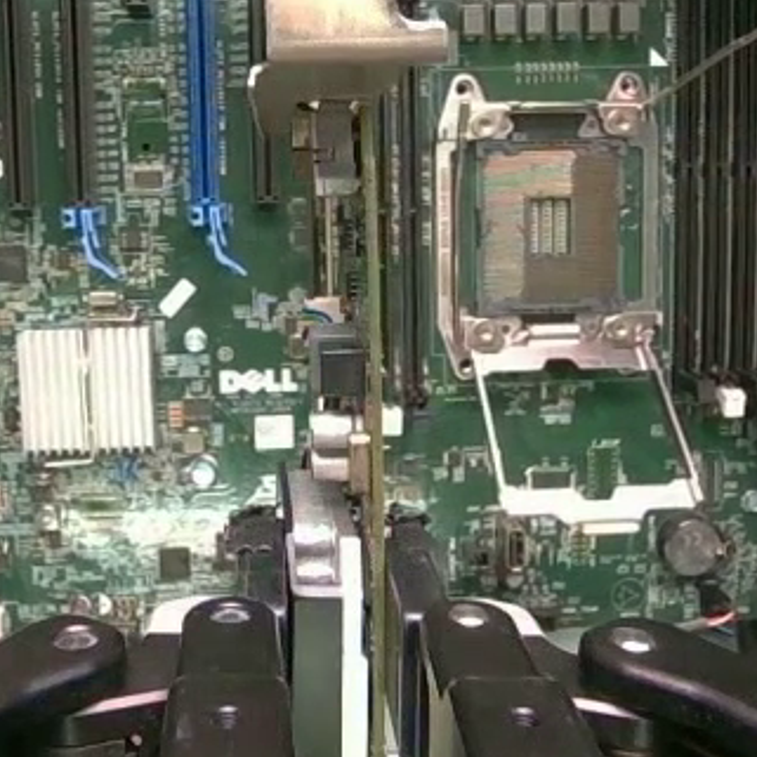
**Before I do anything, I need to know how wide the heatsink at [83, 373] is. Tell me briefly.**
The span of the heatsink at [83, 373] from edge to edge is 1.7 inches.

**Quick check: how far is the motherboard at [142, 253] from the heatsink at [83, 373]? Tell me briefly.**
distance from the motherboard at [142, 253] to the heatsink at [83, 373] is roughly 1.7 inches

